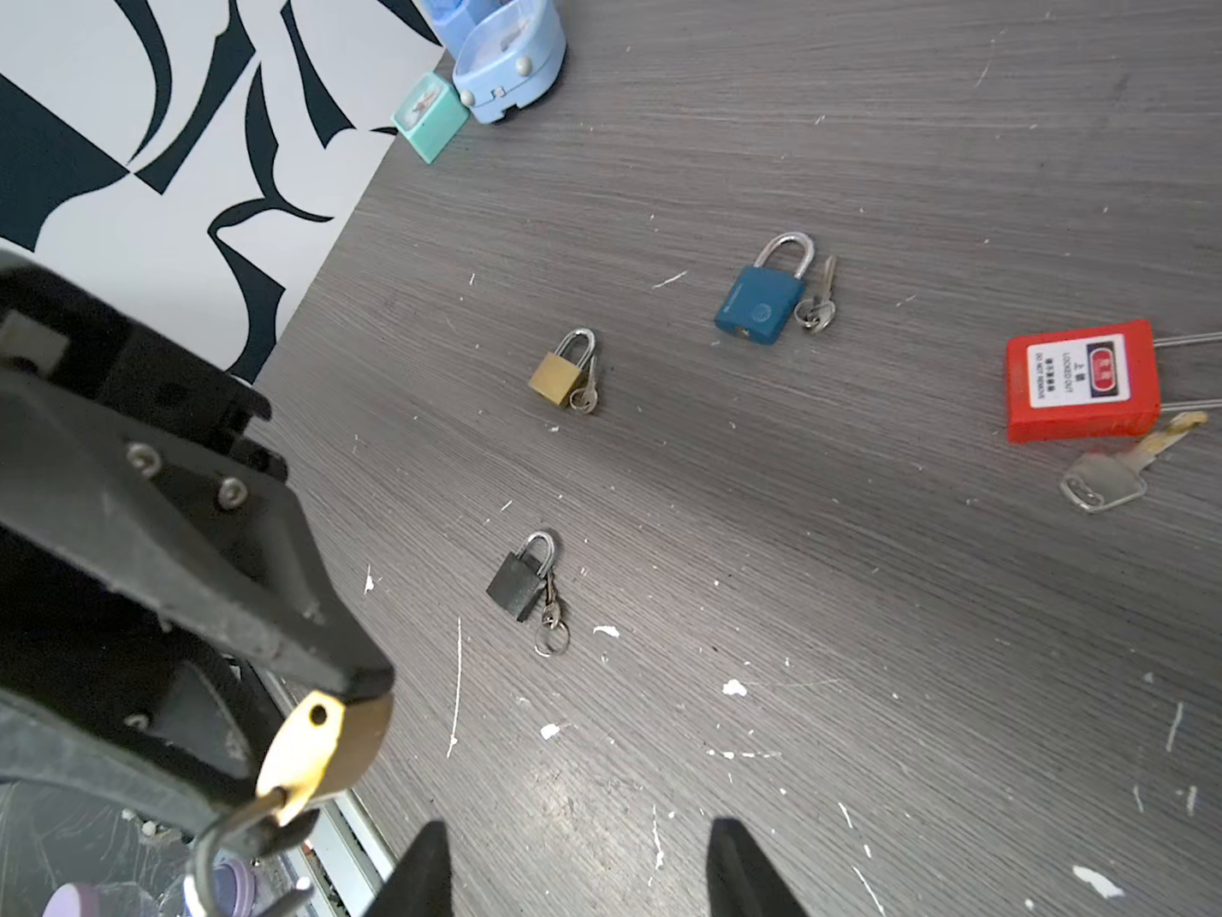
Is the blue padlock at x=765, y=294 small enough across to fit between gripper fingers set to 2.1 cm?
No.
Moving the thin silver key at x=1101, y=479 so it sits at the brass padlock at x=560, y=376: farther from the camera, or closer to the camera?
Farther.
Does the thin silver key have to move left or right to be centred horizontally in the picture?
Left.
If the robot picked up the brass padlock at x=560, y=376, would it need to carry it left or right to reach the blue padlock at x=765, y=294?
Right.
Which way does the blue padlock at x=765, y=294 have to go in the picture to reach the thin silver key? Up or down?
Down.
